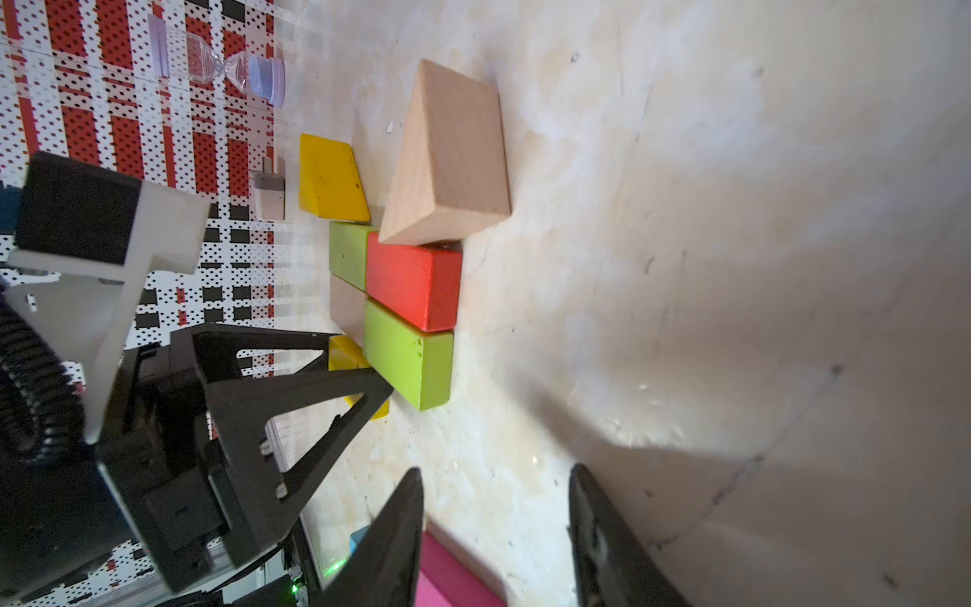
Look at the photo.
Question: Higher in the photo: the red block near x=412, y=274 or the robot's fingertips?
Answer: the red block near x=412, y=274

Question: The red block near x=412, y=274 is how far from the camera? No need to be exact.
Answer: 5 inches

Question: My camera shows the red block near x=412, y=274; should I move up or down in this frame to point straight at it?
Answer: up

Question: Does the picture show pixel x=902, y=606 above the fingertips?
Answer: no

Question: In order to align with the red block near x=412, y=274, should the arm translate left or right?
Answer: left

